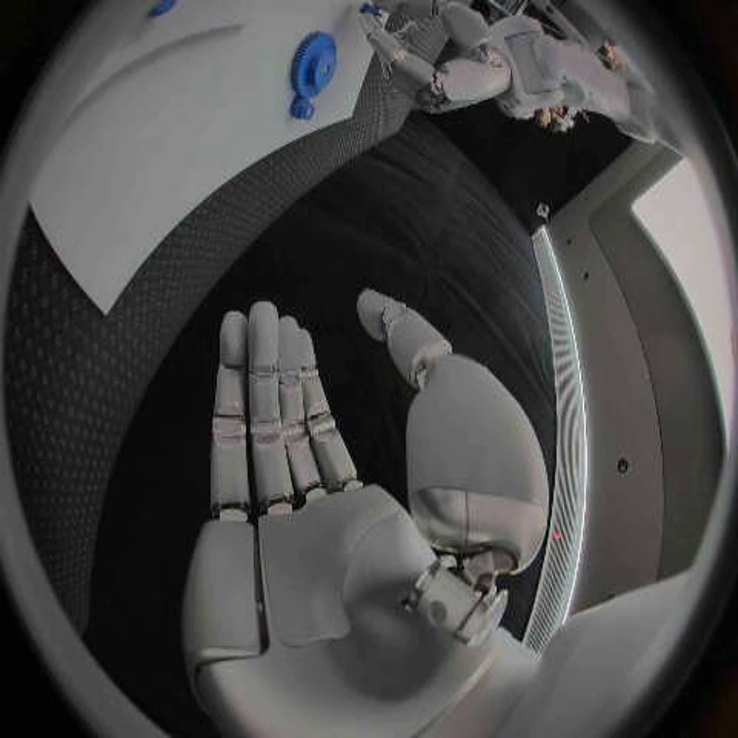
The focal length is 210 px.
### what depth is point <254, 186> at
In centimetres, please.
18.0 centimetres

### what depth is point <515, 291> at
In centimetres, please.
139.0 centimetres

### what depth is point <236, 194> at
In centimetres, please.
16.0 centimetres

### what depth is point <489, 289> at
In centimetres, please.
118.6 centimetres

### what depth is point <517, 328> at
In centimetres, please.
124.9 centimetres

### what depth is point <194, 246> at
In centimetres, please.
14.5 centimetres

